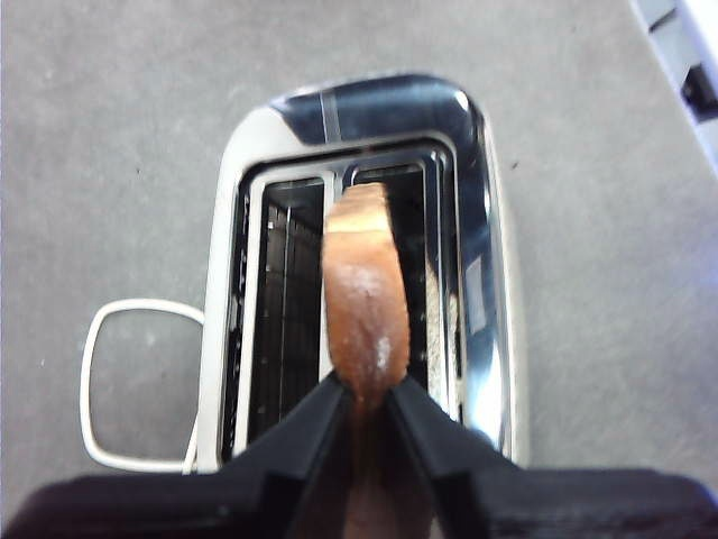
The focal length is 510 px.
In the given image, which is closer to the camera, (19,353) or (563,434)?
(563,434)

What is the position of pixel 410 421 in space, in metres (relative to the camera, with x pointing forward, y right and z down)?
(0.094, 0.008, 0.028)

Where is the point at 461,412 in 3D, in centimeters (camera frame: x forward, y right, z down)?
(21.2, 3.9, 5.9)

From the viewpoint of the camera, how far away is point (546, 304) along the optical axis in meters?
0.39

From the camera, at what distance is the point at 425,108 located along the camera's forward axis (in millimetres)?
247

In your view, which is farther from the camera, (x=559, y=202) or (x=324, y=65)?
(x=324, y=65)

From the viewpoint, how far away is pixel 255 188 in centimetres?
28.0

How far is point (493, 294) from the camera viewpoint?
217mm

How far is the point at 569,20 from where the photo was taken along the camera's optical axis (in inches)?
16.66

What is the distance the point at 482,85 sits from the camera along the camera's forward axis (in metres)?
0.44

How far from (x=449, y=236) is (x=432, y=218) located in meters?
0.01

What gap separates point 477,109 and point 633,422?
0.25m

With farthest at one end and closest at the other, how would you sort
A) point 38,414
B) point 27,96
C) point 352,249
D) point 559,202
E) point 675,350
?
point 27,96
point 38,414
point 559,202
point 675,350
point 352,249

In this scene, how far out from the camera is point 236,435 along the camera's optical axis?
24.6cm

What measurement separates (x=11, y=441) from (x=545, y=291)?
56.5 cm

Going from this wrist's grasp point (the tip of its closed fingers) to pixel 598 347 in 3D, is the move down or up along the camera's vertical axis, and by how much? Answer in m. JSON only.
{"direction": "down", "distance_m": 0.029}

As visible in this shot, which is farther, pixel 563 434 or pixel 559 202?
pixel 559 202

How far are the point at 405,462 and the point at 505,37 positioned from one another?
0.43 m

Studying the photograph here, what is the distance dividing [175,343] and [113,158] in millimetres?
231

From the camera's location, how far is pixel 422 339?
0.753 feet

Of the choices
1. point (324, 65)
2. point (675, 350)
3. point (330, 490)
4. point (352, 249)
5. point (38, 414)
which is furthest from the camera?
point (38, 414)

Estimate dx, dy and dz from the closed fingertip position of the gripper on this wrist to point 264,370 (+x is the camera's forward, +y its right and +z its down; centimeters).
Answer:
(12.9, -5.3, 2.4)

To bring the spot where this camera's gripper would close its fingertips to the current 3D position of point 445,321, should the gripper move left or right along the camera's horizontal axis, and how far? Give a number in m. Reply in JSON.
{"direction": "right", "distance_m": 0.034}

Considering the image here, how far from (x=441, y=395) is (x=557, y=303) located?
0.20m

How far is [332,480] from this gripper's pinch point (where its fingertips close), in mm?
40

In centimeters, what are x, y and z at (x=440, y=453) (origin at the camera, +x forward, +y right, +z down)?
(8.3, 1.2, 3.0)

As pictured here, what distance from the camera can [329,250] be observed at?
0.12 metres
